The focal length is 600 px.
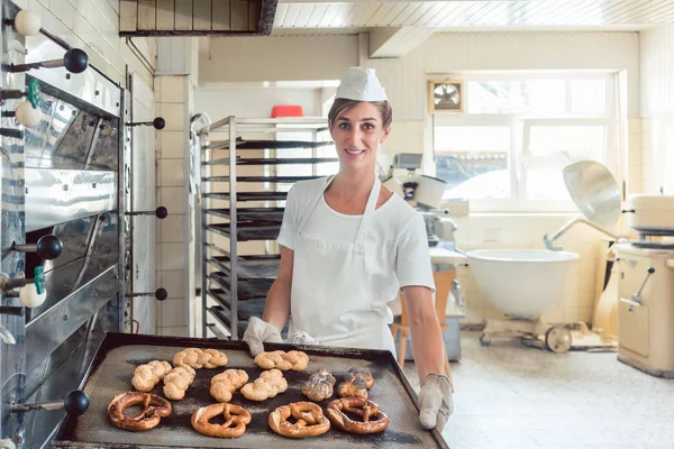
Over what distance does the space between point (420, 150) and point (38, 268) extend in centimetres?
495

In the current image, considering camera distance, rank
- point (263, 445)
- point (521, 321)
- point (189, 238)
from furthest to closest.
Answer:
point (521, 321), point (189, 238), point (263, 445)

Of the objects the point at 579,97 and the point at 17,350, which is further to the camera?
the point at 579,97

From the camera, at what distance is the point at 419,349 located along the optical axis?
1.65 m

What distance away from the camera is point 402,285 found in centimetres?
179

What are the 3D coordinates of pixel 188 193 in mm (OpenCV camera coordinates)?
(-956, -198, 3844)

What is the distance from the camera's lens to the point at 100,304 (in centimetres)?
207

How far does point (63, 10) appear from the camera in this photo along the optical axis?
1753mm

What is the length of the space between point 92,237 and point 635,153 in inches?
212

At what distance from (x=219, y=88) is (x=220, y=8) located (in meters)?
3.94

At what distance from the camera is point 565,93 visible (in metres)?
6.11

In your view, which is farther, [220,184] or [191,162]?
[220,184]

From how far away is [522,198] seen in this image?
19.8 ft

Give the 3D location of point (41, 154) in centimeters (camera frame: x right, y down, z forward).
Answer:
(-80, -19, 161)

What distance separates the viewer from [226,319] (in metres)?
3.68

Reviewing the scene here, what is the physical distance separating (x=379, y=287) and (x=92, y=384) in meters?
0.88

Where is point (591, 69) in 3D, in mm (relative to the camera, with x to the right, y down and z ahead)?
(2510, -1535, 5902)

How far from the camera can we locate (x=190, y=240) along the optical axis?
4020 millimetres

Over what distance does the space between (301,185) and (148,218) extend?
179cm

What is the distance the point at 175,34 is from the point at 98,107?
0.65 metres

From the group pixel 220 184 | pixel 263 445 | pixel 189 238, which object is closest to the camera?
pixel 263 445

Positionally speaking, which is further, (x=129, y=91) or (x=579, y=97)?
(x=579, y=97)

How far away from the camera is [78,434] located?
1152 millimetres
